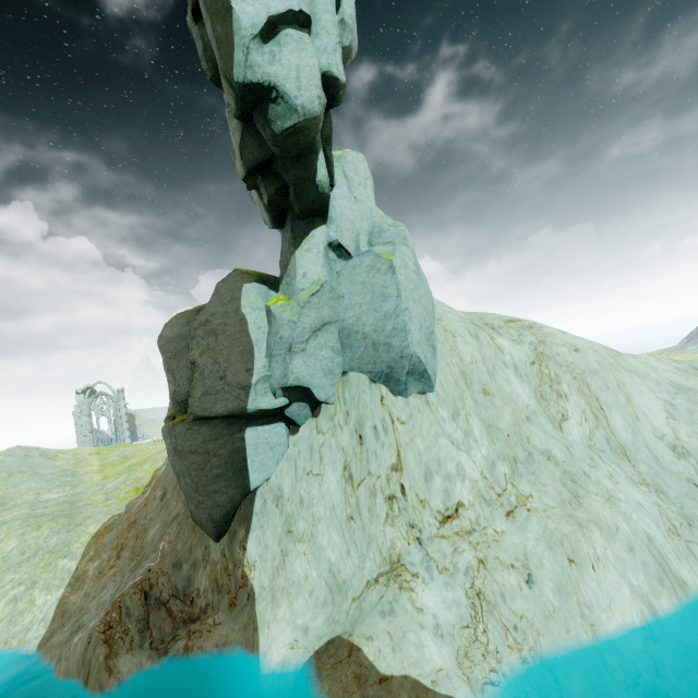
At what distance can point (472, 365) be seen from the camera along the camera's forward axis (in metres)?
15.1

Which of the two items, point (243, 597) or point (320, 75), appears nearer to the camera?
point (320, 75)

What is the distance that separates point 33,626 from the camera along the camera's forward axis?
15742 millimetres

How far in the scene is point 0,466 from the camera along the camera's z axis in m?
30.1

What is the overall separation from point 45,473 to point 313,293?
33.9m

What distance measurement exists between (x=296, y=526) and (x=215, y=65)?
56.9 feet

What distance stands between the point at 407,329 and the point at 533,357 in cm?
647

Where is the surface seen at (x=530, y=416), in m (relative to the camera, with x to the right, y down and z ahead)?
(7.45, 2.75, 14.32)

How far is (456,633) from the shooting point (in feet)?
33.6

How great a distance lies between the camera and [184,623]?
13.5 metres

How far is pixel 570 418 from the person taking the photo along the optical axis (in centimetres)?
1433

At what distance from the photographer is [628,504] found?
12211 millimetres

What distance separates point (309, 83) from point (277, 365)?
9.95 metres

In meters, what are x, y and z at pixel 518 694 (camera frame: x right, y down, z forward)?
(4.46, 9.09, 9.19)

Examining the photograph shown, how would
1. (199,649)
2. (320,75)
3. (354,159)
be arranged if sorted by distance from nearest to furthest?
(320,75)
(199,649)
(354,159)

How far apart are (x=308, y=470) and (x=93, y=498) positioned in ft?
69.4

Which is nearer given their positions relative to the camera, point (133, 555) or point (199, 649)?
point (199, 649)

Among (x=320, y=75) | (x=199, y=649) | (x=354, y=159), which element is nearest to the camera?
(x=320, y=75)

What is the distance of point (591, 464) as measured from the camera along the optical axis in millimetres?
13211

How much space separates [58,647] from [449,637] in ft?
50.1

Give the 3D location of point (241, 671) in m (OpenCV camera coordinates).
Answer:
(-3.62, 10.87, 11.77)

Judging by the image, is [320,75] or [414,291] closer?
[320,75]

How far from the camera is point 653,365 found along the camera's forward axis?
17.4m
